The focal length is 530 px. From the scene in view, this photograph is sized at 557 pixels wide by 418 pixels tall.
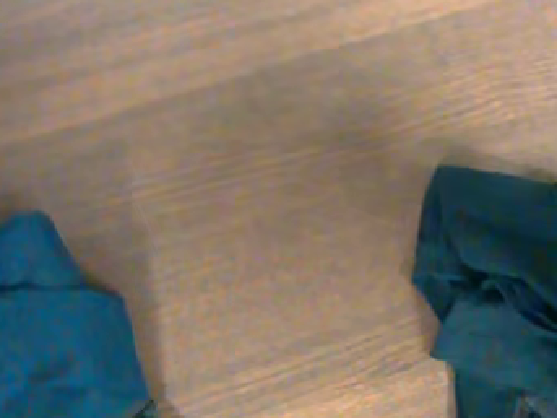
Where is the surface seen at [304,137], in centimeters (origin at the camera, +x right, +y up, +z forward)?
(2.3, 5.9, 44.3)

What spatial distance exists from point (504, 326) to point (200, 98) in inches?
12.17

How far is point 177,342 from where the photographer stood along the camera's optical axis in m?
0.419

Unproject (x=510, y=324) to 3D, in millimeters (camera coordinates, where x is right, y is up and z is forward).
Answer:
(170, -84, 365)

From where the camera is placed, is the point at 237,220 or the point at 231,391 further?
the point at 237,220

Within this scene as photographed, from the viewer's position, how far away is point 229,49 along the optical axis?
0.475 meters

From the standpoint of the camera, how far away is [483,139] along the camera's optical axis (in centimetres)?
41.6

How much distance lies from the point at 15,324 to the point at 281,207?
207 millimetres

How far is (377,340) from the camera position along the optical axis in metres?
0.393

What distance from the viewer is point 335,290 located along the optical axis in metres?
0.408

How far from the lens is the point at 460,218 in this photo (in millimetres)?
394

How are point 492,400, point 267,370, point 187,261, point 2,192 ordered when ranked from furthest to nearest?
point 2,192 > point 187,261 > point 267,370 > point 492,400

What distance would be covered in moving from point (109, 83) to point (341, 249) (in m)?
0.252

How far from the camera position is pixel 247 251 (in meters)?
0.428

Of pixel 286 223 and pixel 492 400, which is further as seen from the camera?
pixel 286 223

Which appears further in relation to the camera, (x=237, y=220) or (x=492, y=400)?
(x=237, y=220)

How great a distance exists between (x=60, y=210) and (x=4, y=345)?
123 mm

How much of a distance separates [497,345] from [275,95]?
0.269 metres

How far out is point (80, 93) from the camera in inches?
19.24

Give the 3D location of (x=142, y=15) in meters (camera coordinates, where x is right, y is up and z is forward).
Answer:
(-0.120, 0.172, 0.497)

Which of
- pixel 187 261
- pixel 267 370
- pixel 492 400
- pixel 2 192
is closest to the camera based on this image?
pixel 492 400

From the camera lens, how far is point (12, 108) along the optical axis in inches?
19.54

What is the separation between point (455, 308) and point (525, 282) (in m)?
0.056
